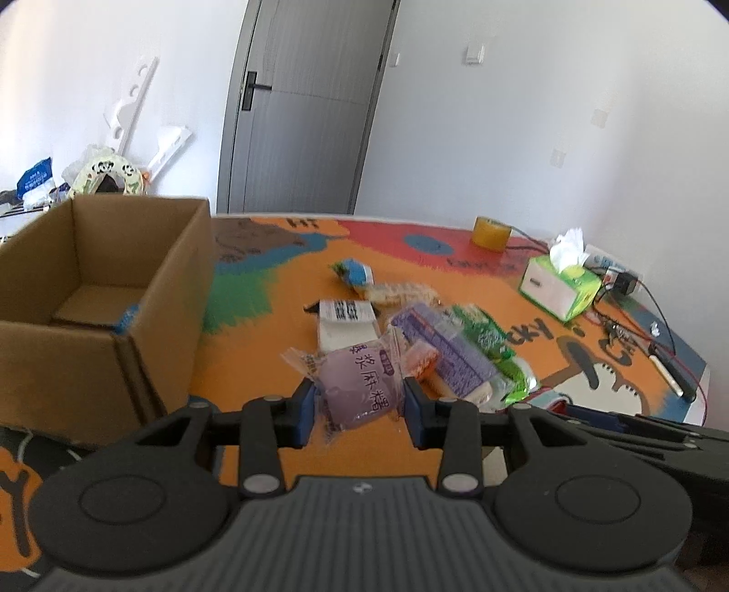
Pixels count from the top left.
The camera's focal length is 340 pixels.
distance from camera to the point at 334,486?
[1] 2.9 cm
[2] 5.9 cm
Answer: [2] 5.9 cm
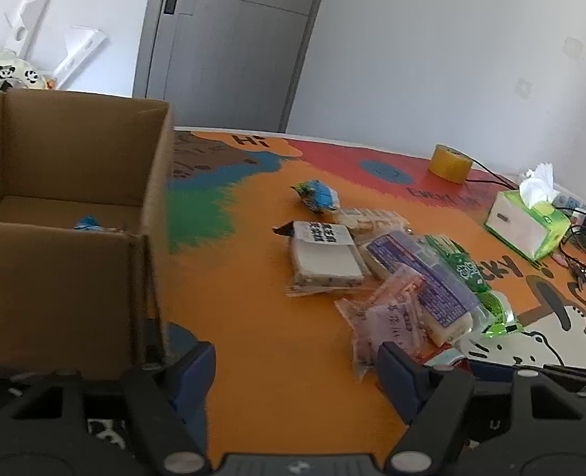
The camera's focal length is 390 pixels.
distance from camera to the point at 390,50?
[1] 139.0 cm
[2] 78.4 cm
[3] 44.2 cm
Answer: [1] 139.0 cm
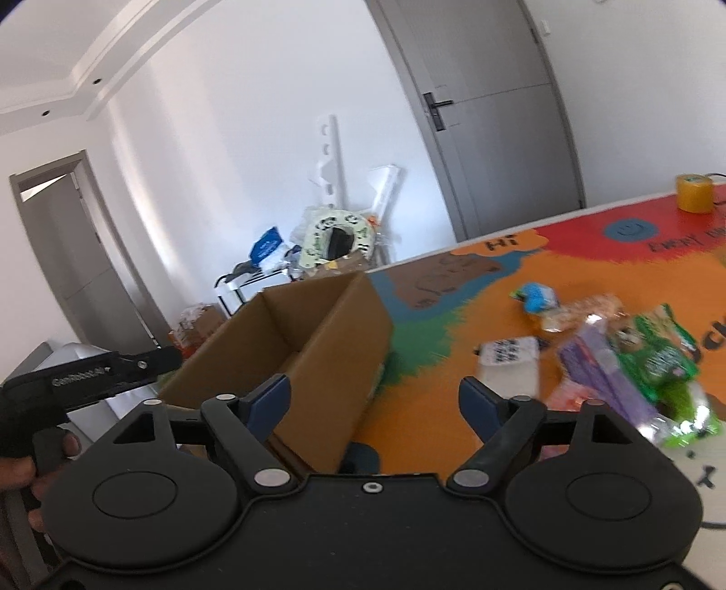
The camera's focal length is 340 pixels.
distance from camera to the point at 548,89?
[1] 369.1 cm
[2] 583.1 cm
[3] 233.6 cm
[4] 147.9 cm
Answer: [4] 147.9 cm
